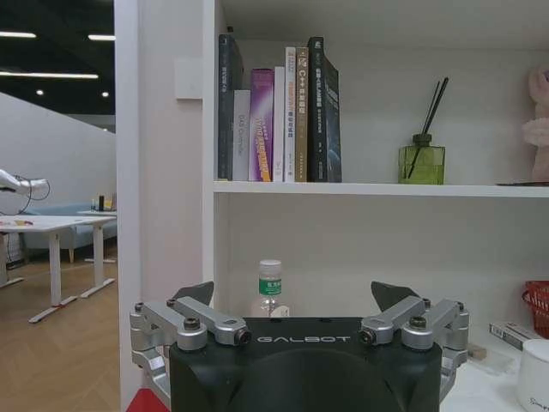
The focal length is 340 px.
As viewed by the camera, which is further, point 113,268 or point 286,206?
point 113,268

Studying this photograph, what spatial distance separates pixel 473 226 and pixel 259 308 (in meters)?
0.567

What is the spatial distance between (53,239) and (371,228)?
2703 millimetres

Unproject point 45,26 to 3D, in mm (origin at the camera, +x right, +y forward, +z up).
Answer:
(-3459, 5069, 2785)

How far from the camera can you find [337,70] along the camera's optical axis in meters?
0.759

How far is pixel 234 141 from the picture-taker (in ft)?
2.038

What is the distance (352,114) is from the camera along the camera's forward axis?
77.8 centimetres

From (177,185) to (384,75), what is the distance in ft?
1.773

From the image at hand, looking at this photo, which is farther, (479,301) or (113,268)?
(113,268)

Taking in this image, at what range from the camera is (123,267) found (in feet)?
2.502

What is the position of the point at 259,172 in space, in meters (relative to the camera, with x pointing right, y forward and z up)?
(-0.029, 0.614, 0.070)

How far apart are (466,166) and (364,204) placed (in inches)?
10.21

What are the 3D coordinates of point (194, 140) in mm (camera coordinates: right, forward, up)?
(-188, 782, 163)

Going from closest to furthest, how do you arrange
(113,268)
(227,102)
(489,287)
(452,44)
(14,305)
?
(227,102) < (452,44) < (489,287) < (14,305) < (113,268)

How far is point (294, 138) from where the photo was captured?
23.36 inches

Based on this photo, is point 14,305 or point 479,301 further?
point 14,305

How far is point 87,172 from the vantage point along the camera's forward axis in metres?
5.592

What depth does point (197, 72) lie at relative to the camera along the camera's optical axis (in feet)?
2.510

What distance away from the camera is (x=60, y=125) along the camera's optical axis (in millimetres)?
4999

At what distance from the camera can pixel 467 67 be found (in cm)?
77.8

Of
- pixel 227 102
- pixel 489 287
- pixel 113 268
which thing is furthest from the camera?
pixel 113 268

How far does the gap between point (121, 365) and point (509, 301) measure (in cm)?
94.5

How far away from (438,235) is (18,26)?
7.150m
